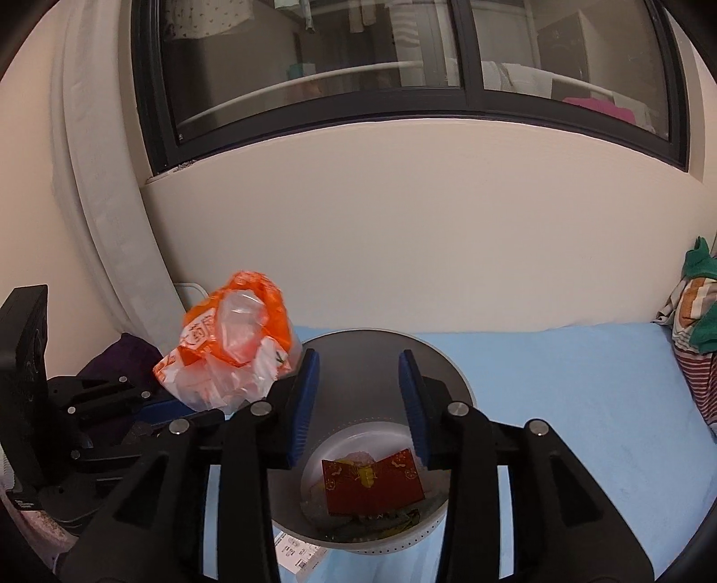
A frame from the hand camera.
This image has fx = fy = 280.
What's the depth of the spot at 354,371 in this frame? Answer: 34.6 cm
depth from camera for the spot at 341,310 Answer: 70.9 cm
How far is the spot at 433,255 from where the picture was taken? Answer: 58.1 cm
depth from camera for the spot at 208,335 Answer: 15.2 cm
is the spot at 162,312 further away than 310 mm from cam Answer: yes
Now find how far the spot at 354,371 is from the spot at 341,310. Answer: 36.9 cm
